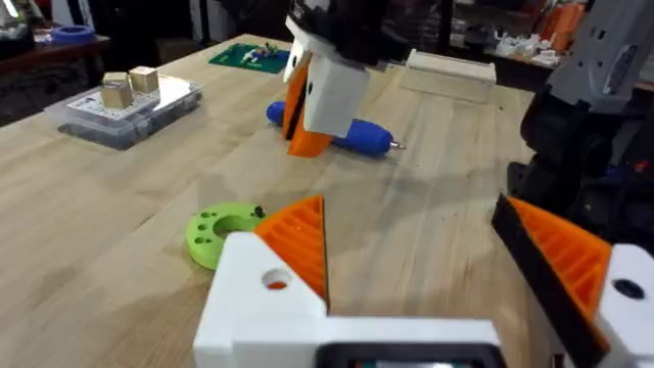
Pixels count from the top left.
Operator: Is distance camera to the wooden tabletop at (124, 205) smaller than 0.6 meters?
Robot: Yes
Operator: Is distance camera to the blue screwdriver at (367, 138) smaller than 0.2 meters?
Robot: No
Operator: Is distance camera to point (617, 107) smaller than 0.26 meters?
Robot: No
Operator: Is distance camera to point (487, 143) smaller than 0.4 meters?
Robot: No
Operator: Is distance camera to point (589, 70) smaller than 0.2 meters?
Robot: No
